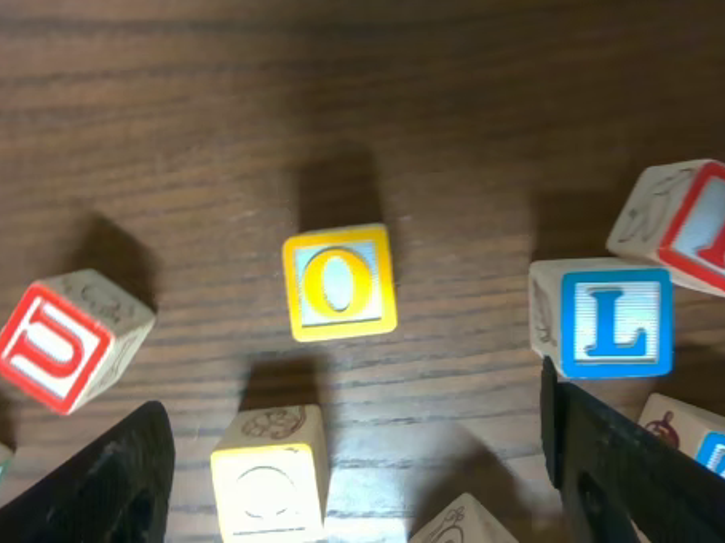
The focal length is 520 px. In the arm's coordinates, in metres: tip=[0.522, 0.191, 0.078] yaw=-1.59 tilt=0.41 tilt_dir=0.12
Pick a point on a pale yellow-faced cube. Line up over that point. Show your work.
Pale yellow-faced cube: at (269, 457)
Going straight down, the gripper lands at: (363, 349)
Gap right in the picture ≈ -0.025 m
Gap up in the picture ≈ -0.026 m
Picture right, in the arm's axes = (cos(yaw), sin(yaw)) = (cos(-1.59), sin(-1.59)) = (-0.019, -1.000)
Picture up, in the arm's axes = (-sin(yaw), cos(yaw)) = (1.000, -0.019)
Move = gap right · picture right + gap up · picture up = -0.025 · (-0.019, -1.000) + (-0.026) · (1.000, -0.019) = (-0.026, 0.025) m
New position = tip + move = (0.522, 0.191) + (-0.026, 0.025) = (0.496, 0.216) m
Length of the move = √((-0.026)² + 0.025²) = 0.036 m
Lined up before moving (within 0.02 m)? 0.036 ≥ 0.02, so no
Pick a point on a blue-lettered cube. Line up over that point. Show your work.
Blue-lettered cube: at (599, 296)
Going straight down, the gripper lands at: (363, 349)
Gap right in the picture ≈ 0.066 m
Gap up in the picture ≈ 0.022 m
Picture right, in the arm's axes = (cos(yaw), sin(yaw)) = (cos(-1.59), sin(-1.59)) = (-0.019, -1.000)
Picture up, in the arm's axes = (-sin(yaw), cos(yaw)) = (1.000, -0.019)
Move = gap right · picture right + gap up · picture up = 0.066 · (-0.019, -1.000) + 0.022 · (1.000, -0.019) = (0.021, -0.066) m
New position = tip + move = (0.522, 0.191) + (0.021, -0.066) = (0.543, 0.125) m
Length of the move = √(0.021² + (-0.066)²) = 0.069 m
Lined up before moving (within 0.02 m)? 0.069 ≥ 0.02, so no
